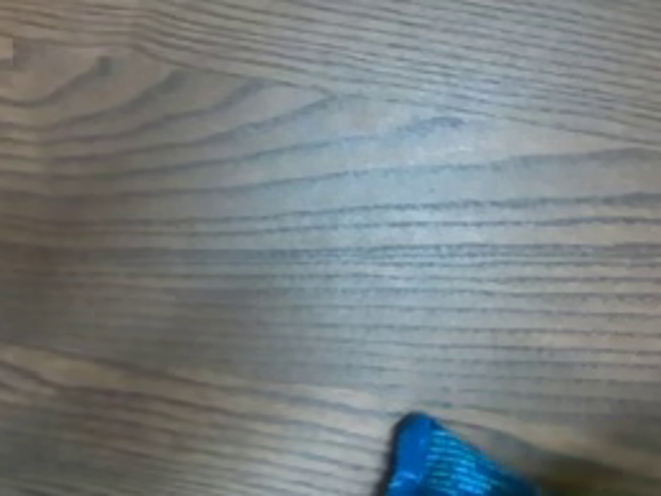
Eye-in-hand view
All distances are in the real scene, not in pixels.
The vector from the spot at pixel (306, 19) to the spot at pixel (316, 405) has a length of 15.9 centimetres.
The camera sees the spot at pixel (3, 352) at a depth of 32.6 centimetres.
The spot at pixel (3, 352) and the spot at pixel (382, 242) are 16.0 centimetres apart.
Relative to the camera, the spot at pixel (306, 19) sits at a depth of 33.9 centimetres.
